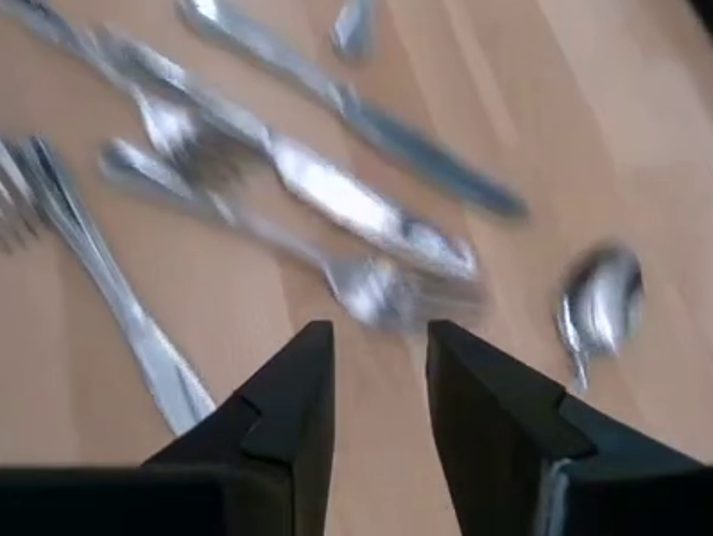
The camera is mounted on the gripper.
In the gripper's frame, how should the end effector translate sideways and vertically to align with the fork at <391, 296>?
19mm to the right, 55mm down
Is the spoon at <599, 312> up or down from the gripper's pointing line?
down
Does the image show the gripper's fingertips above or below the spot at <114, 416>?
above
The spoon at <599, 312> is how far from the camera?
270mm
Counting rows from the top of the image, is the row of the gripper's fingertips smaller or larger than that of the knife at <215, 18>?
larger
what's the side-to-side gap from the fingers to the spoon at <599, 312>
116mm to the right
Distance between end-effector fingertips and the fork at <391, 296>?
155mm
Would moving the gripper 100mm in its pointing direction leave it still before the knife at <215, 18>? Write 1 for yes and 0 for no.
1
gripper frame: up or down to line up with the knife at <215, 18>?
up
